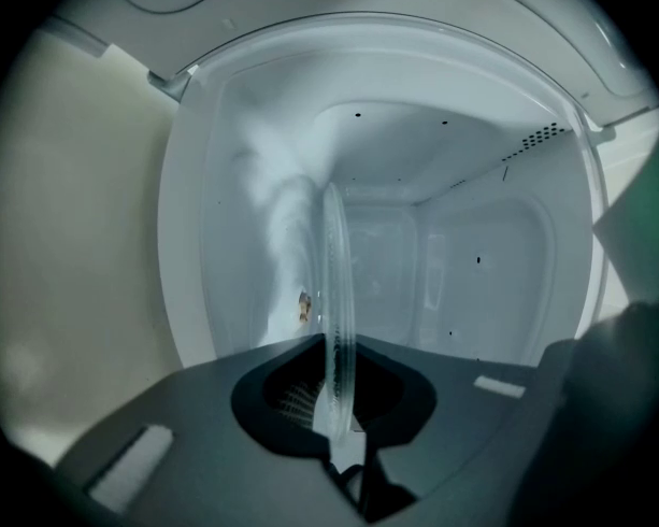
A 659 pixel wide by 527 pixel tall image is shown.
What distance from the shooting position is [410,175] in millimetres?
176

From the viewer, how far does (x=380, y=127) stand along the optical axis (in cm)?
10.0

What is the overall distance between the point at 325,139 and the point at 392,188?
0.488ft

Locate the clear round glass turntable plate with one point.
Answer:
[333,297]

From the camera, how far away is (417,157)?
0.13 meters

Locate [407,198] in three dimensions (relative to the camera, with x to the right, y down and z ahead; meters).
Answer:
(0.129, -0.107, 0.240)

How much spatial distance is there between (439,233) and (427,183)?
0.08m

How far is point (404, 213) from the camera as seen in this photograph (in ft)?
0.89

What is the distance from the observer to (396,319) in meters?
0.30

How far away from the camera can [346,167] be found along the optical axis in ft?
0.56

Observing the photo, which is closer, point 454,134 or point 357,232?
point 454,134

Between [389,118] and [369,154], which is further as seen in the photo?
[369,154]

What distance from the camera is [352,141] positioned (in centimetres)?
12.2

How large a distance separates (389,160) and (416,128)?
58 millimetres

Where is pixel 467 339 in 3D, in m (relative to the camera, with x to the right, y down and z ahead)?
(0.172, 0.097, 0.158)

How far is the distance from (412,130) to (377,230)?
194mm

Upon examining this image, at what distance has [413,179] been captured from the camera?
0.18 m
